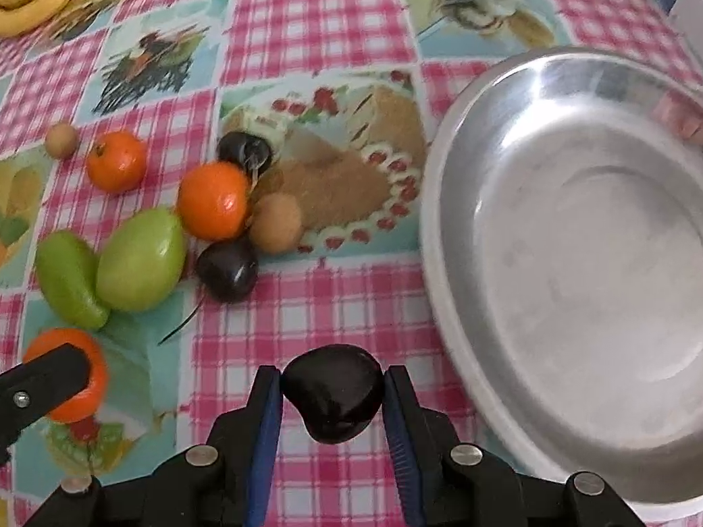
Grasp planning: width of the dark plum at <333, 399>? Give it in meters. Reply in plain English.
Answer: To fit around the dark plum at <333, 399>, the fingers should spread 0.027 m.
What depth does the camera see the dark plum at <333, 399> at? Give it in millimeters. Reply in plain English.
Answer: The distance between the lens and the dark plum at <333, 399> is 110 mm.
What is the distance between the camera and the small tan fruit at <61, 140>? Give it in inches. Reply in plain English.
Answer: The camera sees the small tan fruit at <61, 140> at a depth of 8.9 in.
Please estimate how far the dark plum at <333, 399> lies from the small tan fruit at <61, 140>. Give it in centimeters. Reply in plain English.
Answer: The real-world distance between the dark plum at <333, 399> and the small tan fruit at <61, 140> is approximately 24.8 cm.
